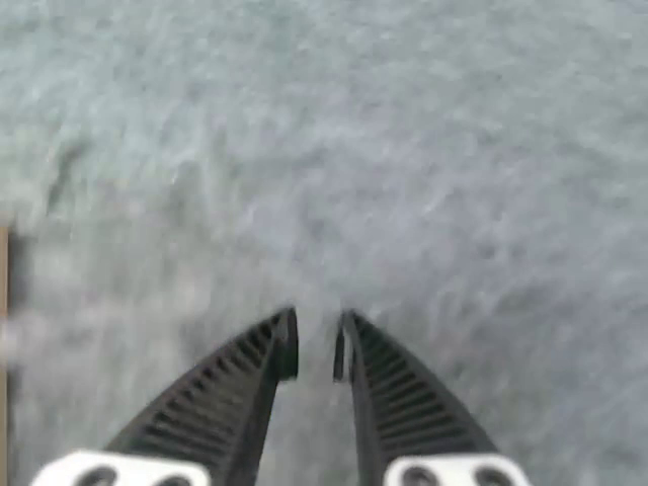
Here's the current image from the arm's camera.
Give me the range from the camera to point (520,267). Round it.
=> 18 cm
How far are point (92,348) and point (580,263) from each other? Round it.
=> 19 cm
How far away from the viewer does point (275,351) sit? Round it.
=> 11 cm
